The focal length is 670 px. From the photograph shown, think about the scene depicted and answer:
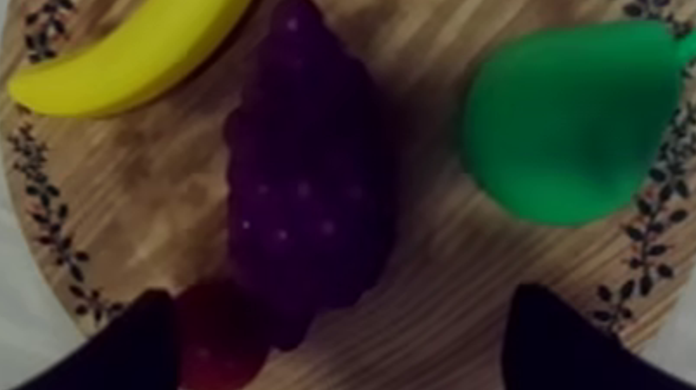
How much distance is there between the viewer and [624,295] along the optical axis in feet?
0.869

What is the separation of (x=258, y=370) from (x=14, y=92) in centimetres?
16.4

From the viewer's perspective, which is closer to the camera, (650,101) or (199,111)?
(650,101)

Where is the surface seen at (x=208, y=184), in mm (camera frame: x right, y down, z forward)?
(-63, -5, 297)

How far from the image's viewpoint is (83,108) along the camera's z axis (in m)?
0.257

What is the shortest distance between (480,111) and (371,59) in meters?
0.067

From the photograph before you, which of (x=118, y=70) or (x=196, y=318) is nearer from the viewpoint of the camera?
(x=118, y=70)

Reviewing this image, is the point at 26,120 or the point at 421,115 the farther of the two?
the point at 26,120

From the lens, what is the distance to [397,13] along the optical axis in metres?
0.261

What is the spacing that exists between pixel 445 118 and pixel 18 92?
185mm

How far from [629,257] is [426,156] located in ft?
0.314

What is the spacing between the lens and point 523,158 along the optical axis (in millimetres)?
207

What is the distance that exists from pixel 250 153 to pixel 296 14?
5.3cm

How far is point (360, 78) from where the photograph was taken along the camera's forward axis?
0.241 metres

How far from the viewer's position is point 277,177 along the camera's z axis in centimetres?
23.2

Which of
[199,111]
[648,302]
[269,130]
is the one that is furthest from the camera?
[199,111]

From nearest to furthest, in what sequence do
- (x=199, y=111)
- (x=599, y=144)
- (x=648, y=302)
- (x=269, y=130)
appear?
(x=599, y=144), (x=269, y=130), (x=648, y=302), (x=199, y=111)

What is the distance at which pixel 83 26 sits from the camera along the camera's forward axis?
11.00 inches

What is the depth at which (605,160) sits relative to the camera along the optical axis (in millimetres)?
199

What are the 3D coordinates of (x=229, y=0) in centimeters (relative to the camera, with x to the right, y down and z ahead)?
(-4.4, -7.3, 24.1)

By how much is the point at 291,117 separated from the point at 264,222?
0.039 metres

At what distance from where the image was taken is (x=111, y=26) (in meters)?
0.278

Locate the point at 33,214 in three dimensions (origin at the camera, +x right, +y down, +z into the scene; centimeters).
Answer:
(-15.8, 1.1, 31.1)
